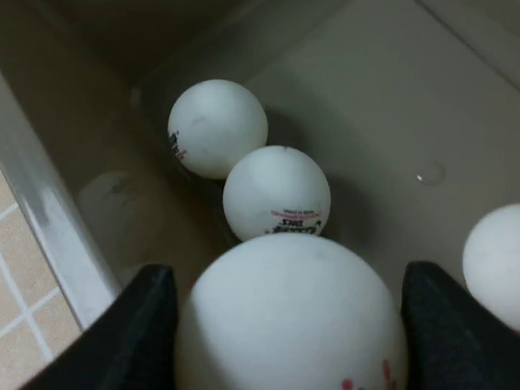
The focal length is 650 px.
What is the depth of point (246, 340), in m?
0.095
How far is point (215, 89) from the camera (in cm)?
25.2
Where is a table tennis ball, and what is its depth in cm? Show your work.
Location: (290, 319)
Opposite edges: (182, 311), (397, 311)
Size in the image = 397 − 182 = 215 px
Physical size ≈ 3.5 cm
Depth = focal length × physical size / size in the image = 650 × 3.5 / 215 = 10.6 cm
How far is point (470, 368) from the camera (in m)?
0.083
